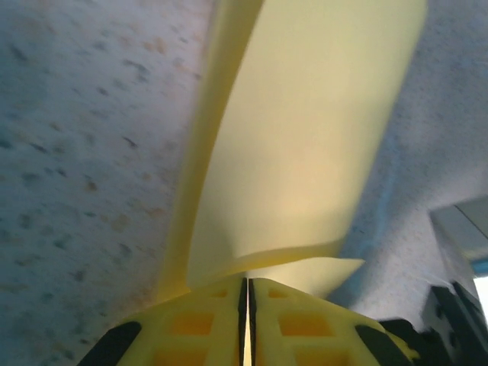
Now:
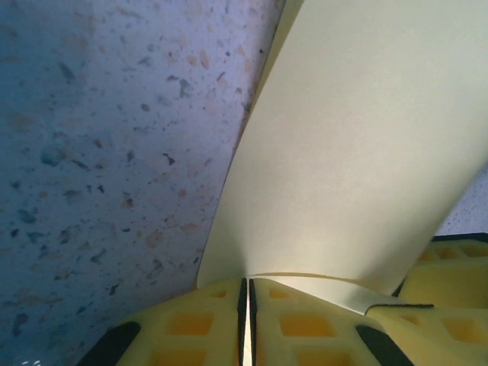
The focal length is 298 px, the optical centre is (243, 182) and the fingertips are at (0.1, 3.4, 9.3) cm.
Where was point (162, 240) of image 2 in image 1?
[129, 224]
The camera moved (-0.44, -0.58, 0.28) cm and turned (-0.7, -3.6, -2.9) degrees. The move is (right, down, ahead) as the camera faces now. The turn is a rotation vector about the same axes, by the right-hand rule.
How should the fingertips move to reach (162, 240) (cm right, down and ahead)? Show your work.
Match in image 1: (129, 224)
Lens distortion: small
With the camera's turn undone = (129, 224) rotated by (0.7, 3.6, 2.9) degrees = (148, 214)
Disparity in y = 214 - 240 = -26 px
Pixels from centre = 214 - 182 = 32 px
Depth = (focal length * move down - pixels from centre * move ahead) / disparity = (298 * (-0.58) - 32 * 0.28) / (-26) = (-172.84 - 8.96) / (-26) = -181.8 / (-26) = 7.0 cm
Right of the camera = (x - centre x) * depth / focal length = (162 - 243) * 7.0 / 298 = -1.9 cm
Down from the camera = (y - centre y) * depth / focal length = (240 - 182) * 7.0 / 298 = 1.4 cm
From the fingertips = (right, down, depth) - fingertips = (-1.9, 1.4, 7.0) - (0.1, 3.4, 9.3) = (-2.0, -2.0, -2.3) cm
Is that point where the fingertips would close? no
